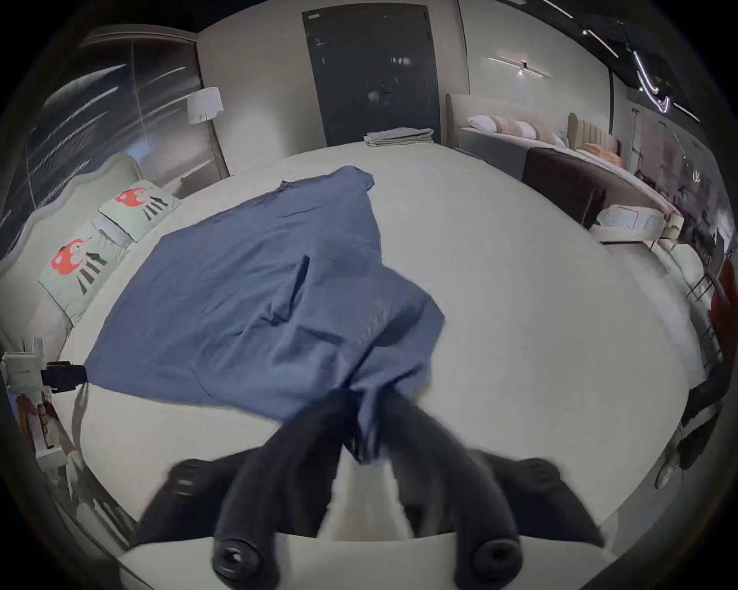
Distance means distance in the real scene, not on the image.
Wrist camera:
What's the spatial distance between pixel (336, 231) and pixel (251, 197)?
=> 40.4 cm
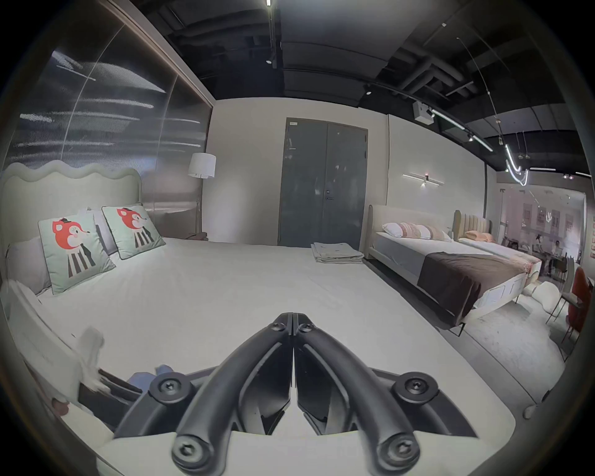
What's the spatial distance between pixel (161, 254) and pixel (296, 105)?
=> 301.0 cm
